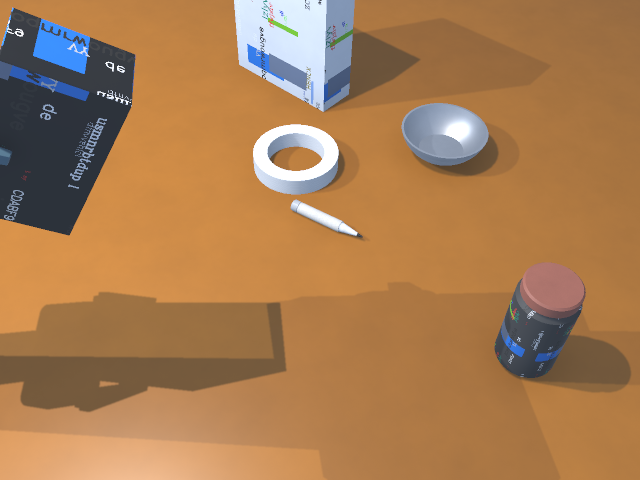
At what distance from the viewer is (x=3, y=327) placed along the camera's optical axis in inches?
29.21

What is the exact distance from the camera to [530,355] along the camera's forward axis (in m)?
0.677

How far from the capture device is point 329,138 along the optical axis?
926 mm

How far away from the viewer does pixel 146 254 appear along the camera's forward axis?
81.5 centimetres

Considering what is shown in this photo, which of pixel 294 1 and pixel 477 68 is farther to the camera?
pixel 477 68

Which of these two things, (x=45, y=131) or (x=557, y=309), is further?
(x=557, y=309)

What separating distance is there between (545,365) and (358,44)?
0.644 meters

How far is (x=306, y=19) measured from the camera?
914mm

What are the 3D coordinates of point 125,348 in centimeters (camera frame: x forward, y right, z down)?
(72.7, -20.7, 11.6)

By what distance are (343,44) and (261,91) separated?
154 millimetres

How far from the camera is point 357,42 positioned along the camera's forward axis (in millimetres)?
1127

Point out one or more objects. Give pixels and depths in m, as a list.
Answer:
- bowl [444,133]: 0.967 m
- marker [322,218]: 0.842 m

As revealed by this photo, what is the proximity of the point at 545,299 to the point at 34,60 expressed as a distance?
1.541ft

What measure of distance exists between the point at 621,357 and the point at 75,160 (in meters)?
0.582

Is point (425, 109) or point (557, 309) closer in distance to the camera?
point (557, 309)

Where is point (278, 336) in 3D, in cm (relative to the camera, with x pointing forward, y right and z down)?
(74.1, -4.5, 10.5)

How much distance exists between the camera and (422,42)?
1130mm

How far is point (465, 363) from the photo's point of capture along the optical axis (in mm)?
723
